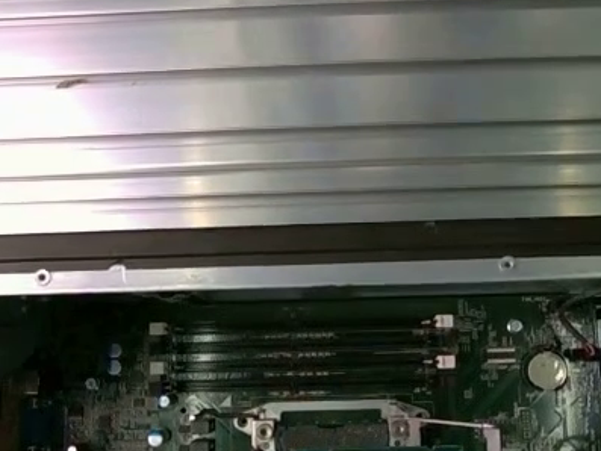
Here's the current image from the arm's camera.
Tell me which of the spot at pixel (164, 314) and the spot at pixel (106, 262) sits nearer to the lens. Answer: The spot at pixel (106, 262)
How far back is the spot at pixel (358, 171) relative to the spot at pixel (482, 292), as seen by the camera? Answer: 0.054m
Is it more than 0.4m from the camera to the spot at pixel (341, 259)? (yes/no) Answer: No
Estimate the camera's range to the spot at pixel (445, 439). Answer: 0.297m
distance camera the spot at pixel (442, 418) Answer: 0.303m
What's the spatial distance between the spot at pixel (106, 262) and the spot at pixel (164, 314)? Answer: 0.152m
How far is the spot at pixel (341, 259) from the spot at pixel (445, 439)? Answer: 0.169m
